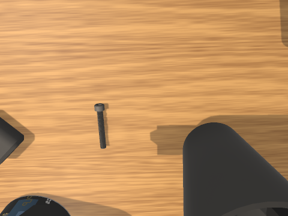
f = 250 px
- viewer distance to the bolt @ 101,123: 0.200m.
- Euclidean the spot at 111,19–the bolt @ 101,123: 0.079m.
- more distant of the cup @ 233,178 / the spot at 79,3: The spot at 79,3.
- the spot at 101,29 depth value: 0.181m.
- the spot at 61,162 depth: 0.220m.
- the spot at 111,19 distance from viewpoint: 0.179m.
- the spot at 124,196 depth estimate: 0.230m.
